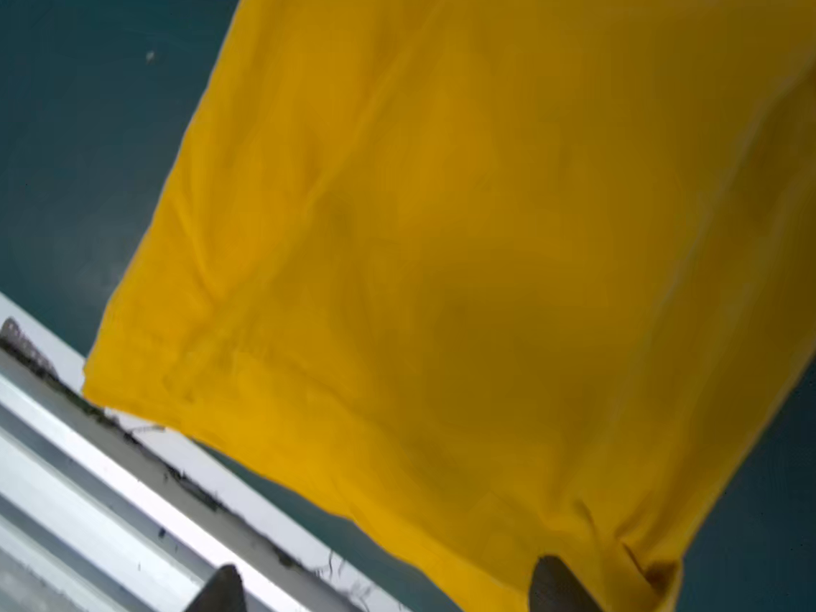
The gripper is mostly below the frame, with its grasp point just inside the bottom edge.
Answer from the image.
(1) In gripper terms, how much left/right and up/down until the tool tip points at the yellow t-shirt at (559, 150)?
Solution: right: 0.059 metres; up: 0.065 metres
(2) How far forward of the tool tip is the yellow t-shirt at (559, 150), along the tool axis?
Solution: 0.094 metres
